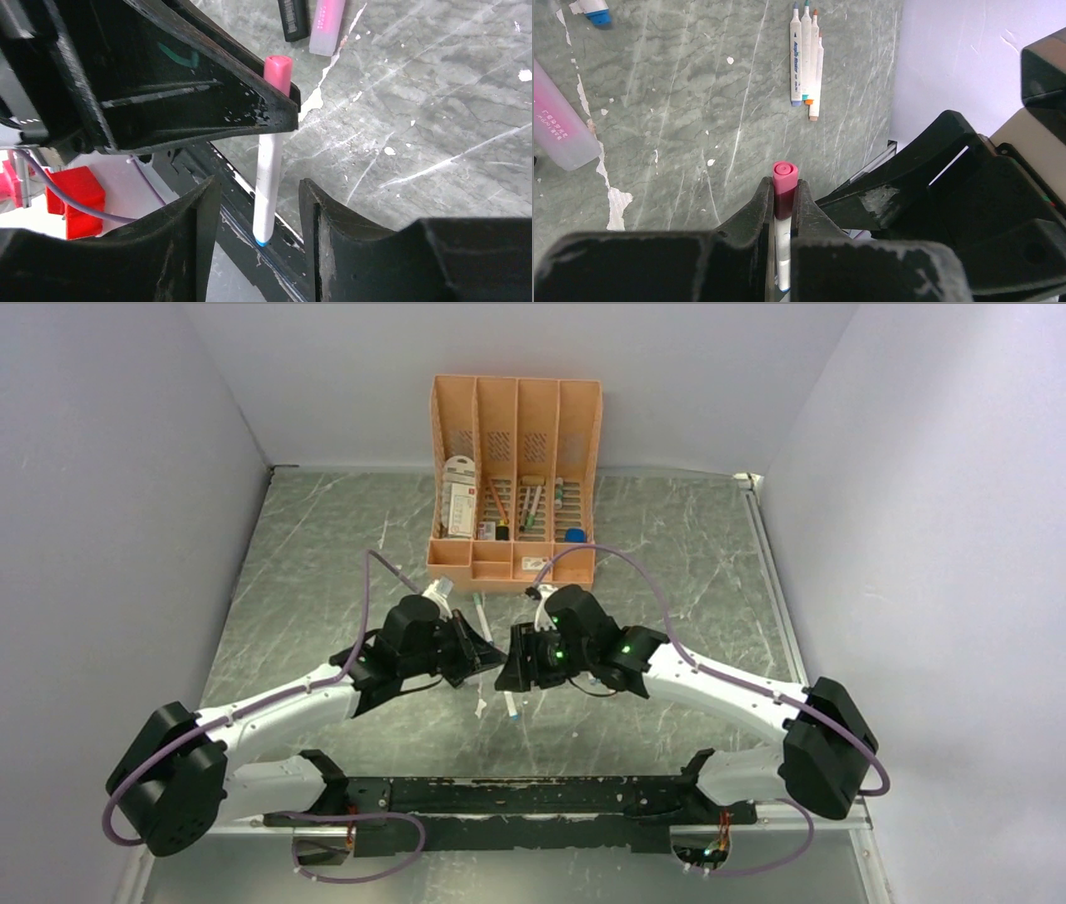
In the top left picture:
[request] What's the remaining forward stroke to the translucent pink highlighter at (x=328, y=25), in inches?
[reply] Around 5.4 in
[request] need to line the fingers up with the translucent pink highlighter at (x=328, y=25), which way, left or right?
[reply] Right
